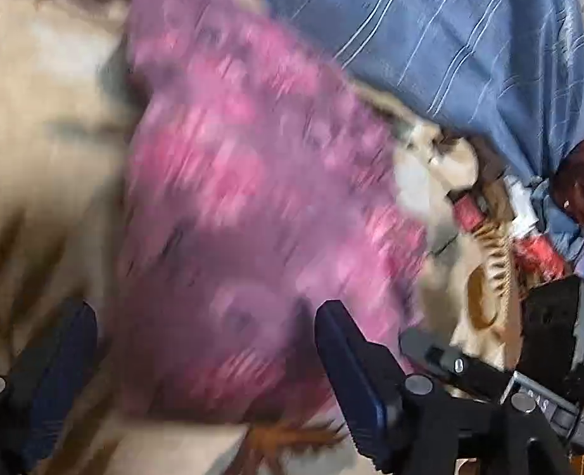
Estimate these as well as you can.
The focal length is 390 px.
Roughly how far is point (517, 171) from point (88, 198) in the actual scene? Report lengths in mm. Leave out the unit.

788

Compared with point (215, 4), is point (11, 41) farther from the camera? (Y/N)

N

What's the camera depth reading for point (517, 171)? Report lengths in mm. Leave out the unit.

697

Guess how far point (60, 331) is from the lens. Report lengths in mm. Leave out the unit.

87

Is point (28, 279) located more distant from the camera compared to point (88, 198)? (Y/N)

N

